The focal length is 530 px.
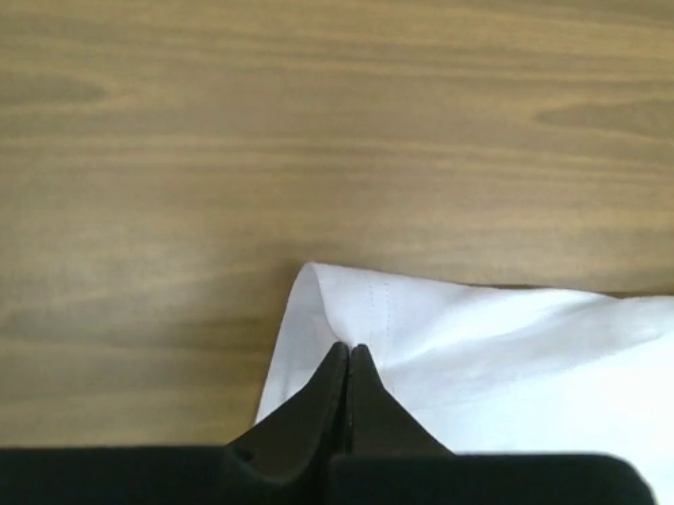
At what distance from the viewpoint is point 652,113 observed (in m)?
0.20

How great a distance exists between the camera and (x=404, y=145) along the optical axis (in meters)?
0.19

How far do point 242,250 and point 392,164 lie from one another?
59mm

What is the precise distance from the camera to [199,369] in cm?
17.7

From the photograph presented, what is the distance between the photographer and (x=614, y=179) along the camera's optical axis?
20.3cm

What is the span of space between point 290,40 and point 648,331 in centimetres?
16.9

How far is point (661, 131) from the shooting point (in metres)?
0.21

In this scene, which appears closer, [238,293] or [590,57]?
[238,293]

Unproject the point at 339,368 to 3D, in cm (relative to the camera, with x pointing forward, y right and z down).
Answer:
(11.8, 0.1, 2.6)

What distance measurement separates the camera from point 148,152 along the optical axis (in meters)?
0.17

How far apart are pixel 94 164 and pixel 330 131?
76 mm

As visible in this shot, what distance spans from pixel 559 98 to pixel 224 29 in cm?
12.2

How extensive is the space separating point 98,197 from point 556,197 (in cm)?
16.0

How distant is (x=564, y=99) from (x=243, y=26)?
11.8cm

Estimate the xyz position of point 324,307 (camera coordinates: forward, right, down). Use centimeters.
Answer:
(17.6, -0.4, 1.8)

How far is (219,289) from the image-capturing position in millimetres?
178

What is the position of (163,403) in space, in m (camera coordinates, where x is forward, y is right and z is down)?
(0.175, -0.057, 0.050)

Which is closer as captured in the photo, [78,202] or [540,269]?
[78,202]

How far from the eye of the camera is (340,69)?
0.18 metres

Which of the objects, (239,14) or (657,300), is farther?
(657,300)

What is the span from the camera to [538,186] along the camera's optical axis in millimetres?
197
